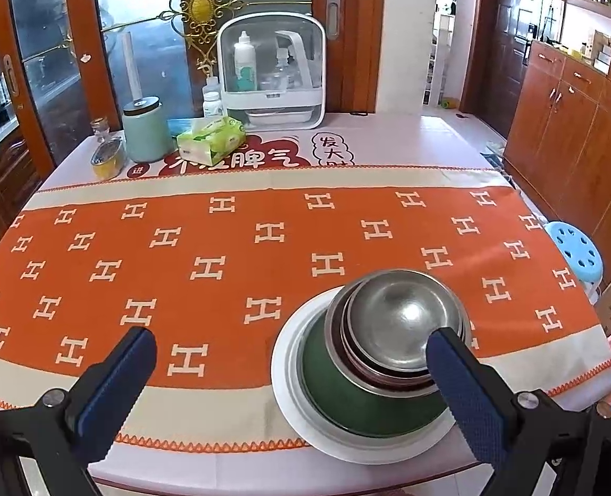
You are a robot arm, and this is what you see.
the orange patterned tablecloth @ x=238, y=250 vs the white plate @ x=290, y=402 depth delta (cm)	17.2
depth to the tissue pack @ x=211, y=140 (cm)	61.5
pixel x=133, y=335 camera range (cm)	9.7
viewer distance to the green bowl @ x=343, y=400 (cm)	28.8
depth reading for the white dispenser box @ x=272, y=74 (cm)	68.7
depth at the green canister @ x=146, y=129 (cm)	60.9
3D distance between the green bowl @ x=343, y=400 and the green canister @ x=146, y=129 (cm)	64.2
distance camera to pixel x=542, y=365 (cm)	32.9
